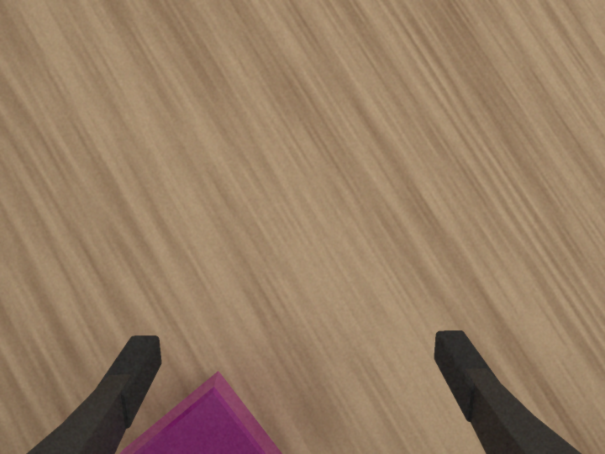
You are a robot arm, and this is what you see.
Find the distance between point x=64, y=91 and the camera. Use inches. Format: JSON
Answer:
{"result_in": 8.4}
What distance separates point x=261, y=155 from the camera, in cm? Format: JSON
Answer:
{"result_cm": 22.1}
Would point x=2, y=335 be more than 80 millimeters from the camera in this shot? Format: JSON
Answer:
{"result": true}
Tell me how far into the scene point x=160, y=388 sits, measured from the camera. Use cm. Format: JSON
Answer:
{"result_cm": 19.5}
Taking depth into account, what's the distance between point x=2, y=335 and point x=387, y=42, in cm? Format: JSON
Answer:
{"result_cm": 22.9}
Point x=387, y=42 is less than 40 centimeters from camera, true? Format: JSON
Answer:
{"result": true}
